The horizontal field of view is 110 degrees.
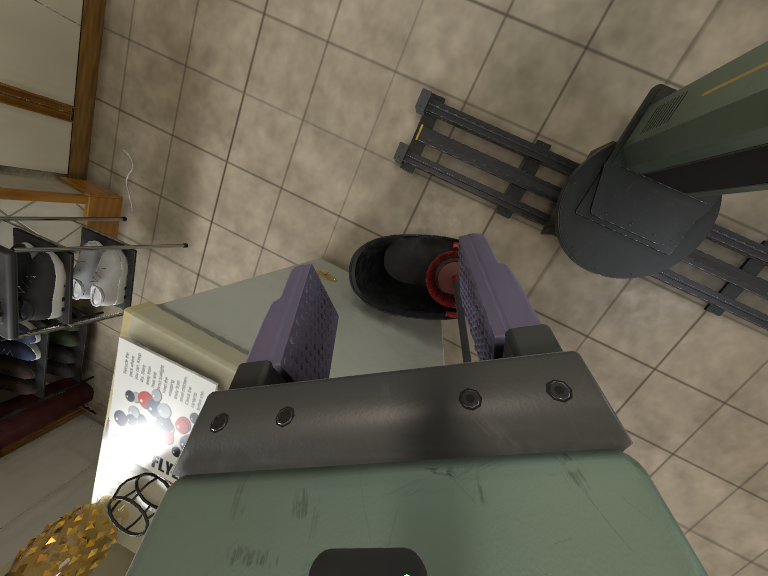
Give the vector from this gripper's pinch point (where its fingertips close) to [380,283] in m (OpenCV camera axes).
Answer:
(-0.018, -0.015, 0.988)

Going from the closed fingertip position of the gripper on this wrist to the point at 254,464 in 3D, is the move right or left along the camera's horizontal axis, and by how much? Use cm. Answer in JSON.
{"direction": "left", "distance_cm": 3.1}

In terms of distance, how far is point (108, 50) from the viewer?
4.200ft

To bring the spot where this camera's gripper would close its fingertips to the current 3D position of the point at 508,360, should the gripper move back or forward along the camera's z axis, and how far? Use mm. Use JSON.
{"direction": "back", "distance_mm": 68}

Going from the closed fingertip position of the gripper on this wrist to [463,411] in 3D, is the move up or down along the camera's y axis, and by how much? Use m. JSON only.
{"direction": "down", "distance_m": 0.029}

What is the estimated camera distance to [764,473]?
1178mm

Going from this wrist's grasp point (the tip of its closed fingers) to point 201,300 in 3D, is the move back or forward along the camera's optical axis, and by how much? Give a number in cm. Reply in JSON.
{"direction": "forward", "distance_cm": 48.0}

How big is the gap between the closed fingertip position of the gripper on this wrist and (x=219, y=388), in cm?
49.9

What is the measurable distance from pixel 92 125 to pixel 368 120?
143.7 centimetres

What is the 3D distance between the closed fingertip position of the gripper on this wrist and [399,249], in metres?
1.12

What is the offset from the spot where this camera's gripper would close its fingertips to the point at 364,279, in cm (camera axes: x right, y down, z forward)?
(-7.5, -2.8, 87.5)

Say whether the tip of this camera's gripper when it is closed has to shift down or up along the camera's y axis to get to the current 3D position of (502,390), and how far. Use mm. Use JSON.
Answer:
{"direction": "down", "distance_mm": 25}

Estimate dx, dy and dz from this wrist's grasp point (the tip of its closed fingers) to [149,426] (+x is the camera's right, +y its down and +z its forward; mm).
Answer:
(-451, 268, 389)

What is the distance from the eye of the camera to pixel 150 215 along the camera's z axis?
4.723 feet

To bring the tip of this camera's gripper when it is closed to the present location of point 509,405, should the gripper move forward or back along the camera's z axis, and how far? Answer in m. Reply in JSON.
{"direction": "back", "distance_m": 0.075}

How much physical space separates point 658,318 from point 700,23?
1025mm

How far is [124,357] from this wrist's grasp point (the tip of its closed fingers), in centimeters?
60.7

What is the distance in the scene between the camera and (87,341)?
173.0 cm

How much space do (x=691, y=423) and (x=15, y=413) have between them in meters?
3.39

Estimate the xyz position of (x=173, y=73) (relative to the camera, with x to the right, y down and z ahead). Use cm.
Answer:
(-96.5, -98.4, 124.9)
